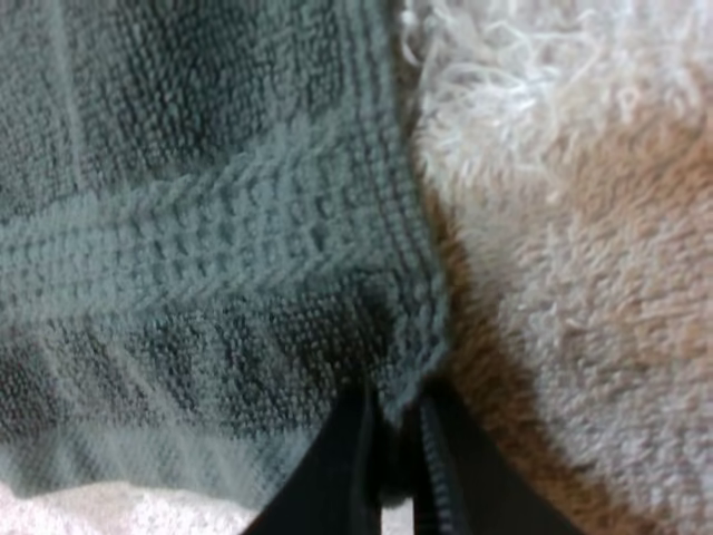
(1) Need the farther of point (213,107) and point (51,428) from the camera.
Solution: point (51,428)
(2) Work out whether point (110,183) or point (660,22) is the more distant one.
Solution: point (110,183)
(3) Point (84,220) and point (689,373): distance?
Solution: 133 mm
